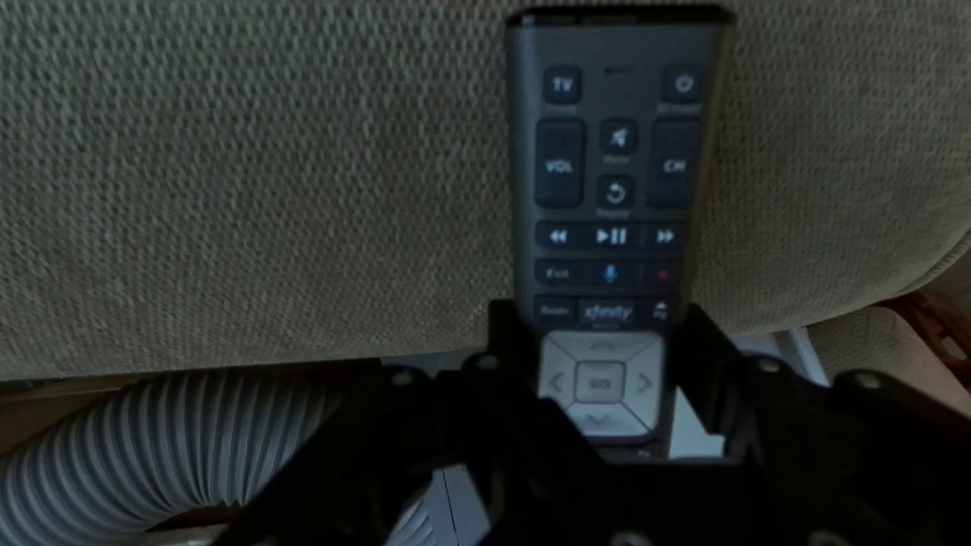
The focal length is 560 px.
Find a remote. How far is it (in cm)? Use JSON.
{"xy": [615, 69], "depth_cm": 11.7}
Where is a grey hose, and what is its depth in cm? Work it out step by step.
Position in the image: (173, 450)
Opposite edges: (135, 386), (176, 514)
Apparent span = √((176 - 135)² + (514 - 386)²) = 134 px
Actual span ≈ 11.5 cm
Depth = focal length × actual span / apparent span = 560 × 11.5 / 134 = 48.1 cm
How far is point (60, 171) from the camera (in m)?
0.15
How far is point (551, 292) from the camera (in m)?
0.14
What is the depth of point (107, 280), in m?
0.17
